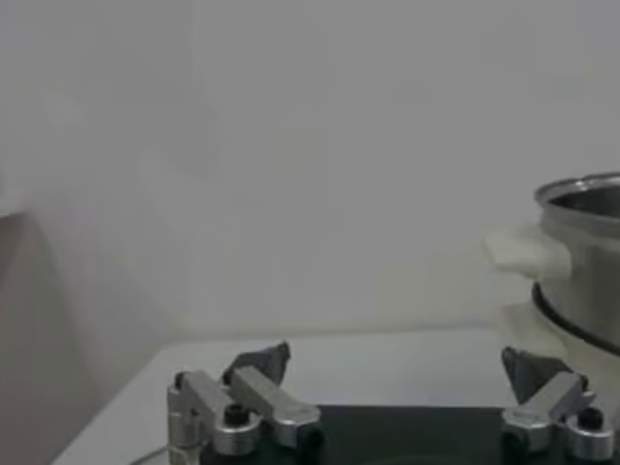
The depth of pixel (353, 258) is 71.2cm.
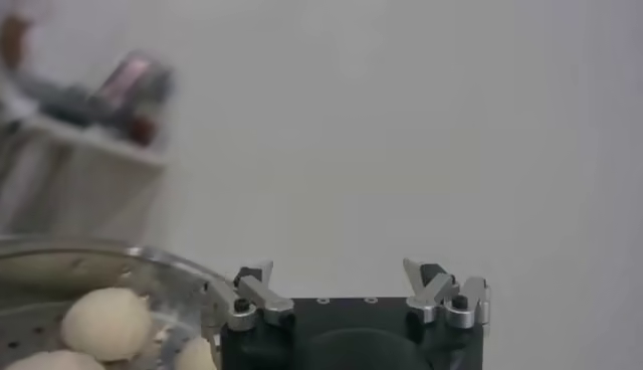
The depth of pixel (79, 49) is 100.7cm.
